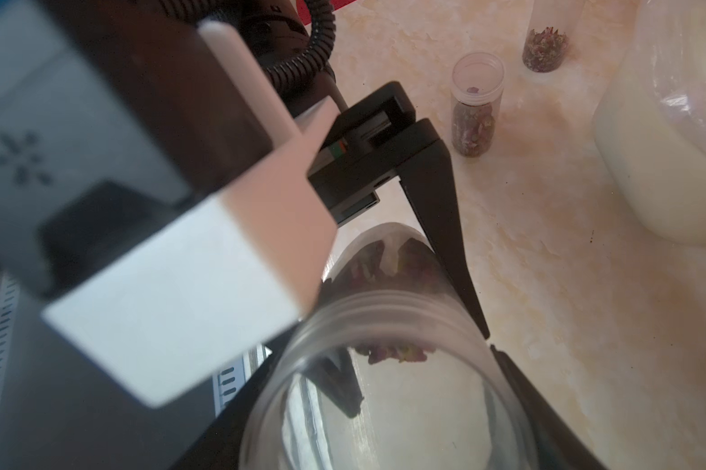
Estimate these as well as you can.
**Question:** How far must the arm move sideways so the gripper is aligned with the short jar at (477,104)?
**Answer:** Right: 9.3 cm

**Question:** Along the gripper's pointing direction, how far is the fingertip plane from the tall jar at (548,9)?
**Answer:** 34.9 cm

**Question:** Report the distance the short jar at (477,104) lies ahead of the fingertips along the gripper's heading.
**Answer:** 25.7 cm

**Question:** To center the tall jar at (548,9) on the gripper's axis, what sideways and vertical motion is required?
**Answer:** Right: 19.0 cm / up: 11.5 cm

